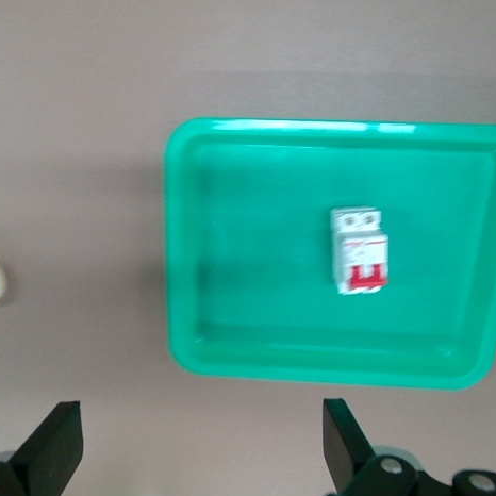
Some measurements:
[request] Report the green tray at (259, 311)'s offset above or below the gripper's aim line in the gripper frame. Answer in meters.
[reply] Move 0.031 meters down.
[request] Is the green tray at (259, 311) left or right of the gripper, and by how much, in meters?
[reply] It comes to 0.046 meters right.
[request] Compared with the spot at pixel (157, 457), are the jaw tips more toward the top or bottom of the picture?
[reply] The jaw tips are closer to the top edge than the spot at pixel (157, 457).
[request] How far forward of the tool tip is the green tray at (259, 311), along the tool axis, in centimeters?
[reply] 27.8 centimeters ahead.
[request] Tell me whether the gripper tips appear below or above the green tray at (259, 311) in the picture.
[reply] The gripper tips appear below the green tray at (259, 311) in the picture.
